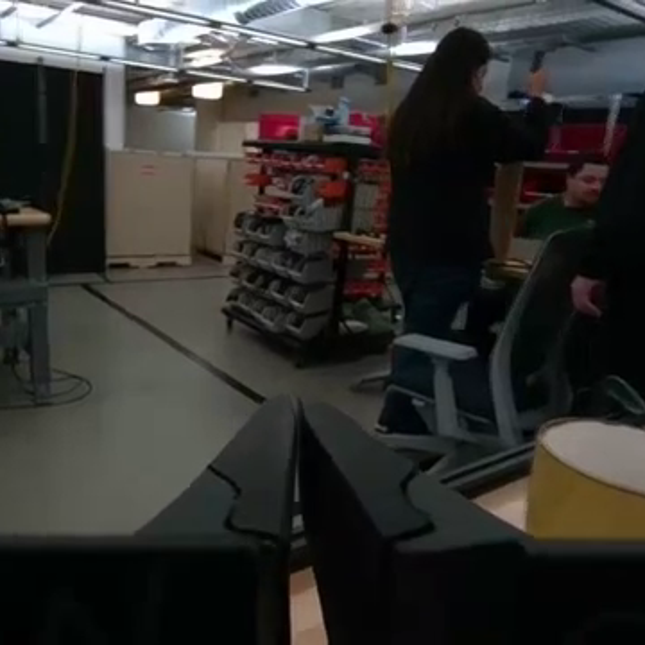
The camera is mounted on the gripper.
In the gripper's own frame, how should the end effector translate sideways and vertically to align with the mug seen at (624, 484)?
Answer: 17.7cm to the right; 11.7cm down
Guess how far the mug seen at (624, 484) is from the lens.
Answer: 28.8cm
